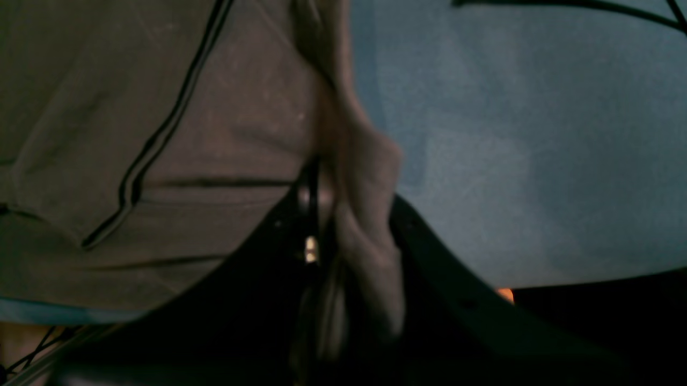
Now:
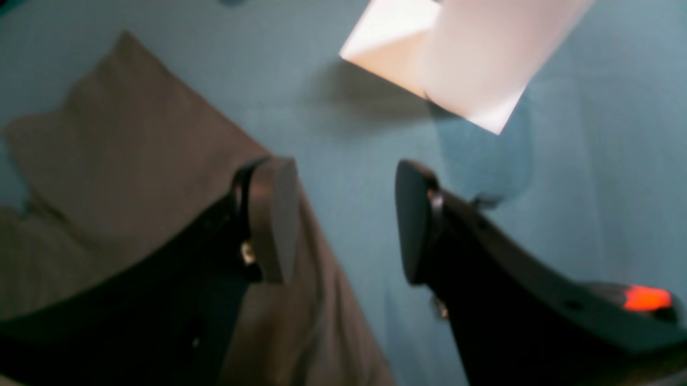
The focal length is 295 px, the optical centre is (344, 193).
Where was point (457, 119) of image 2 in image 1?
out of view
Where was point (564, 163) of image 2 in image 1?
out of view
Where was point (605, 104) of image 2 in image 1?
out of view
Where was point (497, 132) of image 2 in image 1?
out of view
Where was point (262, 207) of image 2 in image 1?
moved
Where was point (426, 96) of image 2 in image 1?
out of view
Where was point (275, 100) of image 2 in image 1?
out of view
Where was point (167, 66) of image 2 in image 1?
out of view
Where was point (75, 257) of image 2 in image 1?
out of view
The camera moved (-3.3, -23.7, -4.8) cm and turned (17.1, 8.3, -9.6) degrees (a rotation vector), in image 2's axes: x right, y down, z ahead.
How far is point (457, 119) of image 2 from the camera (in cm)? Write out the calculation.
Same point in image 1: out of view, so can't triangulate
Depth by eye ≈ 22.1 cm
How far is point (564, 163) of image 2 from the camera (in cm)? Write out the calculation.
Same point in image 1: out of view, so can't triangulate
Depth by eye ≈ 21.3 cm
